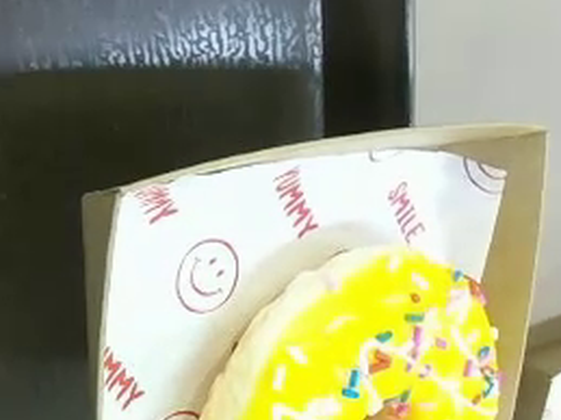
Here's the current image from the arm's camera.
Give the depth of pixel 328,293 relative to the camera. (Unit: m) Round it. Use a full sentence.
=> Along the camera's viewing axis, pixel 328,293 is 0.17 meters out.
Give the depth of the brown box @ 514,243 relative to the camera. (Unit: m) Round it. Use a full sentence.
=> Along the camera's viewing axis, the brown box @ 514,243 is 0.22 meters out.
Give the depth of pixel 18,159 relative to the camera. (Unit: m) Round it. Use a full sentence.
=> Along the camera's viewing axis, pixel 18,159 is 0.22 meters out.
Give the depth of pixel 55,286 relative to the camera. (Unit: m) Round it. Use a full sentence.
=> Along the camera's viewing axis, pixel 55,286 is 0.24 meters out.
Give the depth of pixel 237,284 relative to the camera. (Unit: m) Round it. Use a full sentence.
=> Along the camera's viewing axis, pixel 237,284 is 0.17 meters out.
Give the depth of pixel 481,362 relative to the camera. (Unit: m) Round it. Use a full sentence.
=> Along the camera's viewing axis, pixel 481,362 is 0.20 meters out.
